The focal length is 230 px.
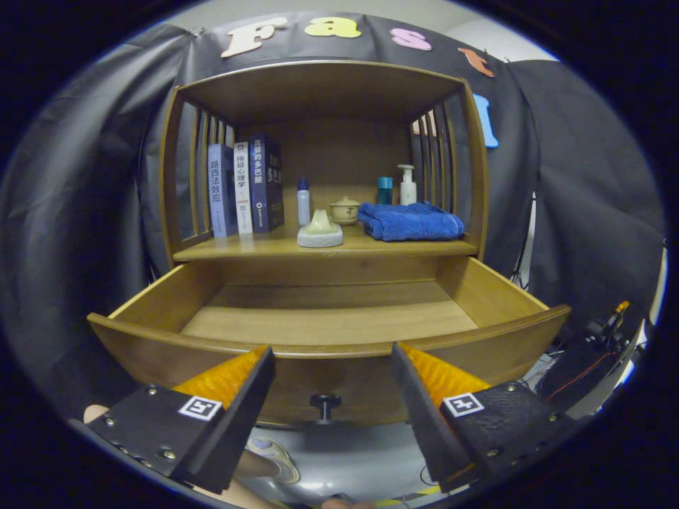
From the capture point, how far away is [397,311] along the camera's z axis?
0.381 meters

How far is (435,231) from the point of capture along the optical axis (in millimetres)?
379

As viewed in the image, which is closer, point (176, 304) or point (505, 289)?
point (505, 289)

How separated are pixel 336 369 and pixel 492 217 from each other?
35.60 inches

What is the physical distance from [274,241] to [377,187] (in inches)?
15.36

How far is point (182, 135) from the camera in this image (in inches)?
21.52

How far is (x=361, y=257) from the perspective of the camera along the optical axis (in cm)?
35.0

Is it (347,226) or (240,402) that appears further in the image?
(347,226)

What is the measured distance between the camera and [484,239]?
13.69 inches

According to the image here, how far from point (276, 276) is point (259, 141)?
0.353 metres

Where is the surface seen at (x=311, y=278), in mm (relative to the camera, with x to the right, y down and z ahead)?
(-57, 56, 470)

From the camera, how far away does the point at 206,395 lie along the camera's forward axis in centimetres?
7.1

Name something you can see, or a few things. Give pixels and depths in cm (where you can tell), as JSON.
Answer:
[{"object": "white pump bottle", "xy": [407, 185], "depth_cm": 57.4}, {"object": "desk", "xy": [245, 247], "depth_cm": 37.2}, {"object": "small white bottle", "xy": [303, 201], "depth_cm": 55.5}, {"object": "lidded ceramic cup", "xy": [344, 210], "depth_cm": 55.7}, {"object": "pulled-out drawer", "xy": [329, 346]}, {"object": "folded blue towel", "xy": [411, 220], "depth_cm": 38.2}]

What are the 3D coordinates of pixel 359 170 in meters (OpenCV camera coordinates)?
(0.060, -0.285, 0.638)

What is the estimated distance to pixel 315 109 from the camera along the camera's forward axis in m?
0.497

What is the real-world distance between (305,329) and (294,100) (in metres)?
0.565

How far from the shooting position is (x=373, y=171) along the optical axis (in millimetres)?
641

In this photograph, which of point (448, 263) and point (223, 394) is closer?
point (223, 394)
